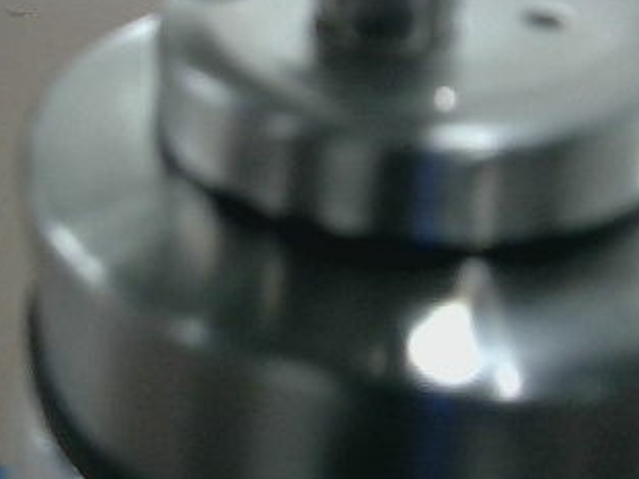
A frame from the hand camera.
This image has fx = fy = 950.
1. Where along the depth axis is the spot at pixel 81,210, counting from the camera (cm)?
~21.2 centimetres
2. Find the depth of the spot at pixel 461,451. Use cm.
~18.9 centimetres
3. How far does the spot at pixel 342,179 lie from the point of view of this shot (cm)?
~19.3 centimetres
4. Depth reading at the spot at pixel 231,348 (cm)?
~18.0 centimetres
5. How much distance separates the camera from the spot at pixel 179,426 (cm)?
~18.9 centimetres
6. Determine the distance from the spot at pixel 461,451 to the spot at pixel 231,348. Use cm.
~4.9 centimetres
